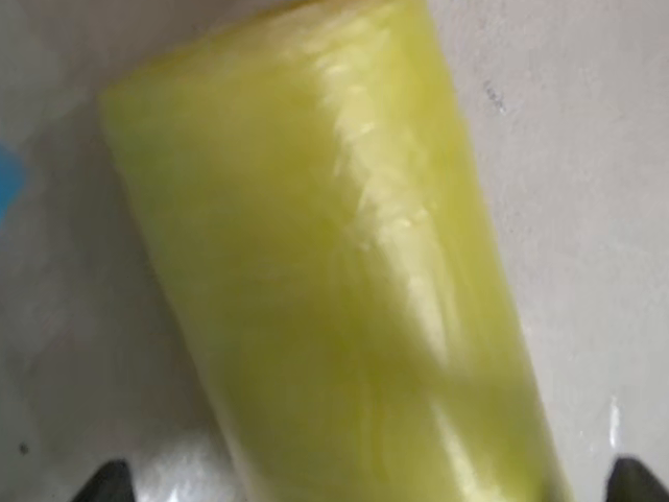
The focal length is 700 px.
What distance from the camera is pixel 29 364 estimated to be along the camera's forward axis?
0.108 meters

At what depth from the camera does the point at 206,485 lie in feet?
0.406

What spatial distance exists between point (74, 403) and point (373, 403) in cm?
5.0

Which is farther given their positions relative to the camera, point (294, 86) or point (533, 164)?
point (533, 164)

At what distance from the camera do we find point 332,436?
0.087 meters

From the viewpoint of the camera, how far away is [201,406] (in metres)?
0.120

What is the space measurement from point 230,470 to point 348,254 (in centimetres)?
5.8

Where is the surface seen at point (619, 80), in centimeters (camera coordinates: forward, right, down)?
(14.4, 6.2, -3.4)

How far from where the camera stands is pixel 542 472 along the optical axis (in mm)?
97

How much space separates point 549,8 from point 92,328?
9.8 centimetres

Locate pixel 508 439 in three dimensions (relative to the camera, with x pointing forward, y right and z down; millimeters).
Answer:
(91, 22, 21)

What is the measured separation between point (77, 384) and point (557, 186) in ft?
0.308

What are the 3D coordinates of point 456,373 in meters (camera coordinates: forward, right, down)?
(0.086, 0.014, 0.013)

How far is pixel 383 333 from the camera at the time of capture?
0.082 meters

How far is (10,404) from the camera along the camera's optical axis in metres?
0.108

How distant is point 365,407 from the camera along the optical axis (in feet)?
0.278

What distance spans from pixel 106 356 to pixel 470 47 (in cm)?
7.8

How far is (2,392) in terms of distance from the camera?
4.22 inches

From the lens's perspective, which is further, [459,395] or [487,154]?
[487,154]
